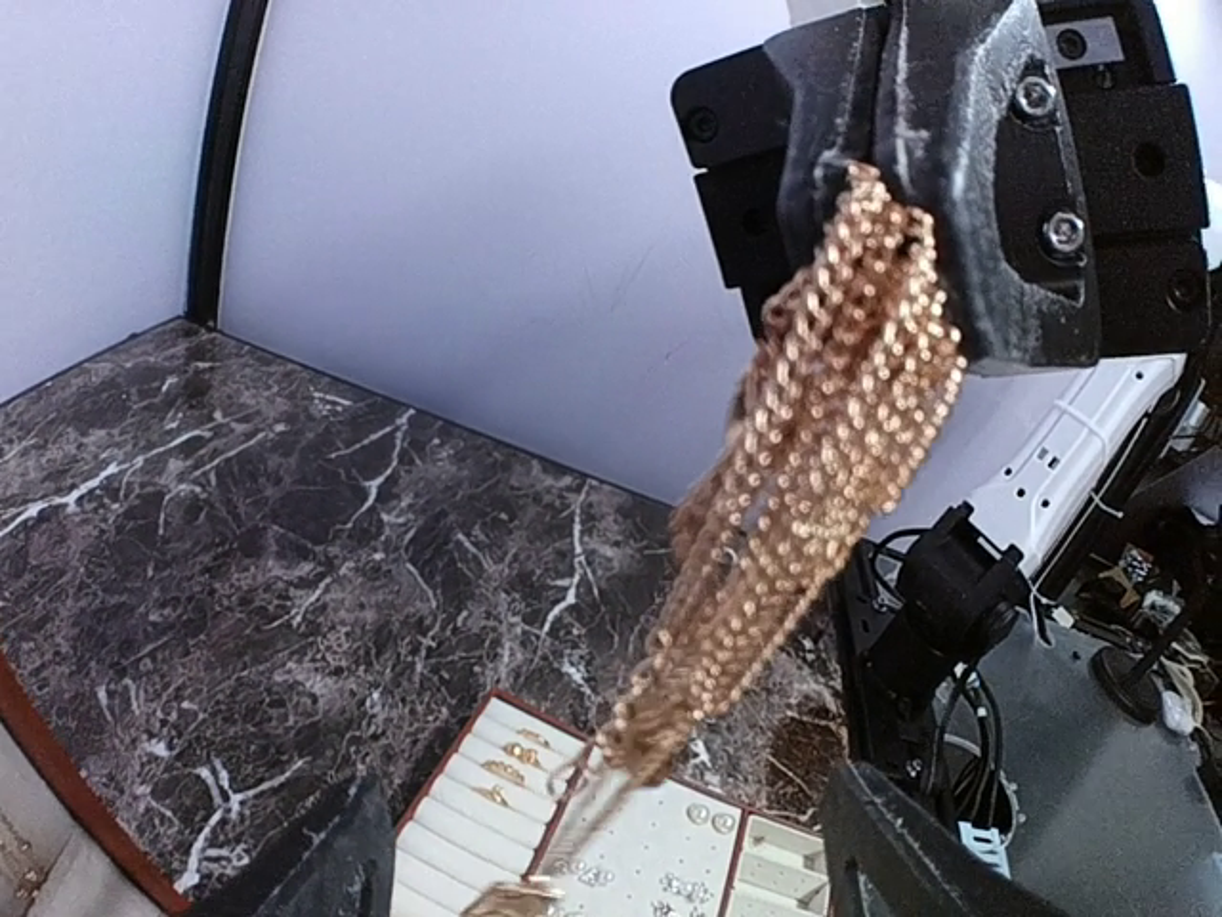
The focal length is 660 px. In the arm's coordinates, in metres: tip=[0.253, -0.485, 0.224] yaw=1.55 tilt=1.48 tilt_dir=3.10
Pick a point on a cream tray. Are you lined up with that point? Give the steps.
Cream tray: pixel (680, 851)
Where the gripper would land if lowered vertically: (610, 808)
Error right in the image: about 0.097 m
Error up in the image: about 0.096 m (measured in the arm's xy plane; from this camera angle, the point appears below the landing spot)
Image right, in the arm's axes = (cos(yaw), sin(yaw)) = (cos(1.55), sin(1.55)) = (0.021, 1.000)
Image up, in the arm's axes = (-sin(yaw), cos(yaw)) = (-1.000, 0.021)
Move = error right * image right + error up * image up = 0.097 * (0.021, 1.000) + 0.096 * (-1.000, 0.021) = (-0.094, 0.099) m
New position = tip + move = (0.253, -0.485) + (-0.094, 0.099) = (0.159, -0.386) m
Length of the move = sqrt((-0.094)^2 + 0.099^2) = 0.137 m
Lined up (within 0.02 m)? 0.137 >= 0.02, so no
